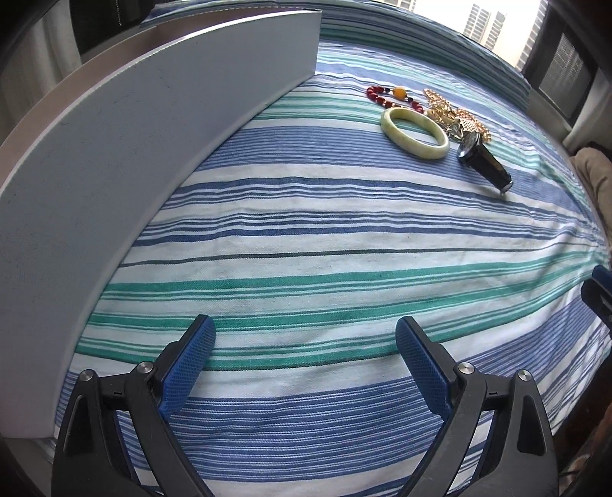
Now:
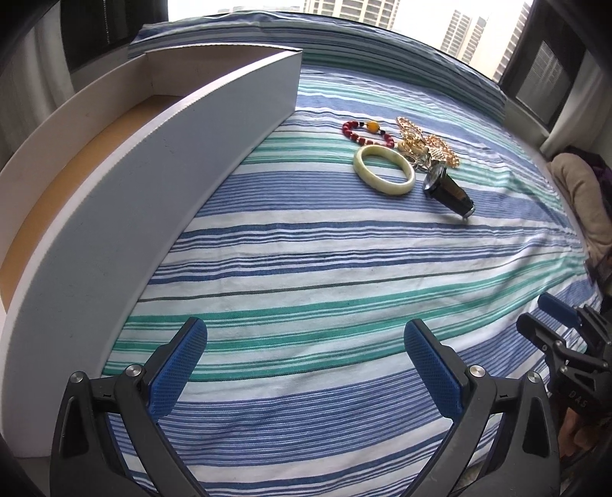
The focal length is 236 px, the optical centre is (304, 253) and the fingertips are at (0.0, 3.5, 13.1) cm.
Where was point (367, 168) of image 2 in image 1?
[397, 128]
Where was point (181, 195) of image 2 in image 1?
[178, 141]
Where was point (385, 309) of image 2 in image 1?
[425, 285]
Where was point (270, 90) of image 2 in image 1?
[287, 46]
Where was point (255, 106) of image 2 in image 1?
[270, 58]
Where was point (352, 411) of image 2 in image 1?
[378, 419]
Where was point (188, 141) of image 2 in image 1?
[190, 79]
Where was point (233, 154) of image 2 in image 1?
[244, 107]
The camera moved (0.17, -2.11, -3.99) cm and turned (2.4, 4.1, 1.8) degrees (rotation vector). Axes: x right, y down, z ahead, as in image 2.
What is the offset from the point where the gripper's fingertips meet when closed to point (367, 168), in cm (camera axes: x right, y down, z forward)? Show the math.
Same point in image 1: (397, 128)
Lens distortion: too large to triangulate
Estimated depth ≈ 23.9 cm
Right of the camera ≈ 6.9 cm
Down from the camera ≈ -9.2 cm
From the fingertips = (right, down, depth) - fingertips = (6.9, -9.2, 23.9) - (0.0, 3.5, 13.1) = (6.9, -12.7, 10.8) cm
Would the fingertips close on that exact spot? no
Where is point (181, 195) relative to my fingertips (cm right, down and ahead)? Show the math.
Same point in image 1: (178, 141)
Lens distortion: too large to triangulate
Estimated depth ≈ 16.6 cm
Right of the camera ≈ -9.8 cm
Down from the camera ≈ -4.6 cm
From the fingertips = (right, down, depth) - fingertips = (-9.8, -4.6, 16.6) - (0.0, 3.5, 13.1) = (-9.8, -8.1, 3.5) cm
Would the fingertips close on that exact spot? no
